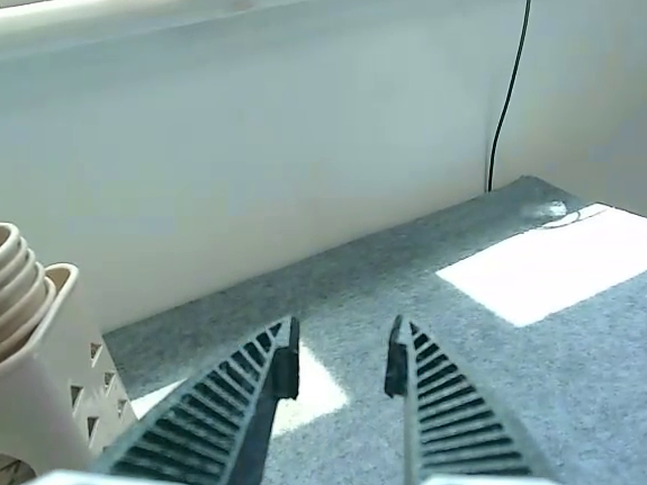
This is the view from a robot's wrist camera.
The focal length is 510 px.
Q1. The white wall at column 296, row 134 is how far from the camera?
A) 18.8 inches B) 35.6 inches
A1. A

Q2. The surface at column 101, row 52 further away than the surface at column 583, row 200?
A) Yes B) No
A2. B

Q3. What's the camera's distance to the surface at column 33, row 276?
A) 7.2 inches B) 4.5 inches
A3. A

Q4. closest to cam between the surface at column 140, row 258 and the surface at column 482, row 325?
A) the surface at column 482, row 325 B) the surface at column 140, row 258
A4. A

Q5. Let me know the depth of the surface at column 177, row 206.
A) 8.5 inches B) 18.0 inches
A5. B

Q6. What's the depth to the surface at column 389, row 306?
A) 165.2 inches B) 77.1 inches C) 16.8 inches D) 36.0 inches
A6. C

